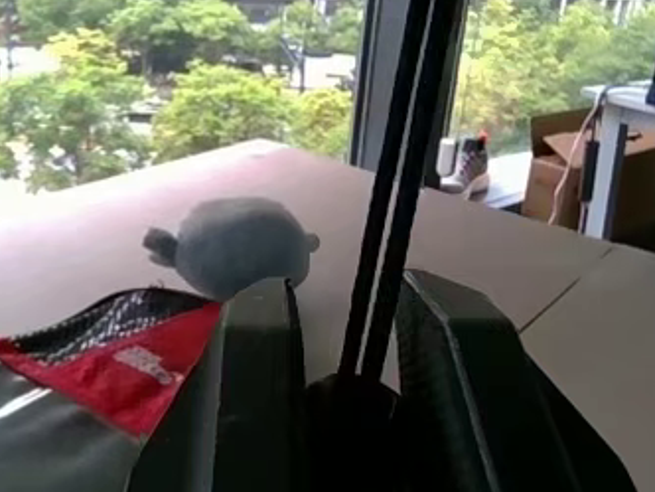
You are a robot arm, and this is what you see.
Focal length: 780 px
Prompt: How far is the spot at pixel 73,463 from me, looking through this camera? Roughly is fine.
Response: Roughly 31 cm from the viewpoint.

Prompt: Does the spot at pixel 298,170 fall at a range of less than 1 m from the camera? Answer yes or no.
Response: Yes

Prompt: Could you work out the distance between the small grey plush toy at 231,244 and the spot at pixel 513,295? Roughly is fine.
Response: They're about 19 cm apart.

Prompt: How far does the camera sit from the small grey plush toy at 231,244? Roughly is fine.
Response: The small grey plush toy at 231,244 sits about 43 cm away.

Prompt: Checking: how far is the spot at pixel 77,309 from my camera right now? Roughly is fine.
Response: Estimated at 44 cm.

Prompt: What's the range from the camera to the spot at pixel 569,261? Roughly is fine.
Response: Roughly 57 cm from the viewpoint.

